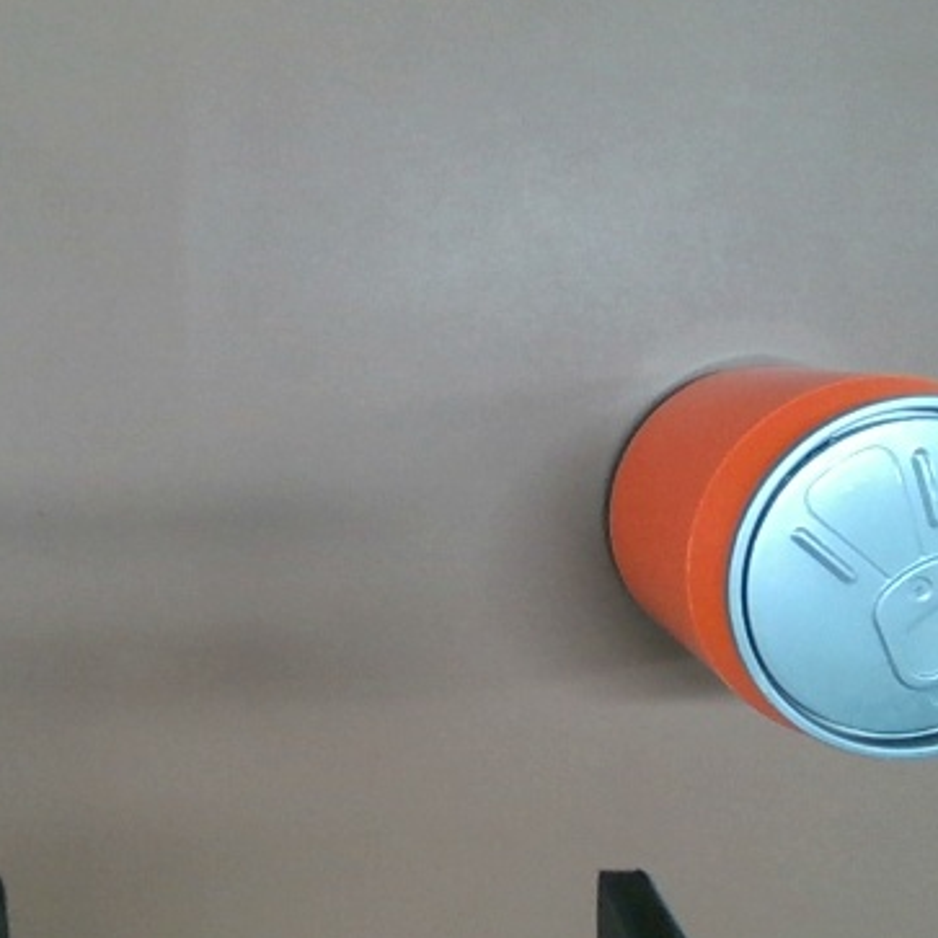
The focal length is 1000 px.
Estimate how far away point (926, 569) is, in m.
0.43
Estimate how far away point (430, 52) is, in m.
0.59
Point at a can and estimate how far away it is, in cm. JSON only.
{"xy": [866, 546], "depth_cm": 43.6}
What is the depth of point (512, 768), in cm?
67.3
